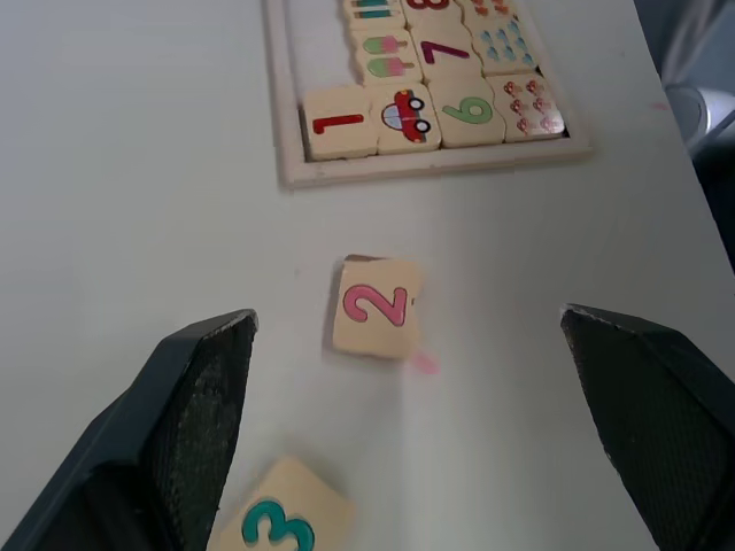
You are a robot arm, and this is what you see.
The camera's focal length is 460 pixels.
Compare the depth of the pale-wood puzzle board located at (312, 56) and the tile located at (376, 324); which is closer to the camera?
tile
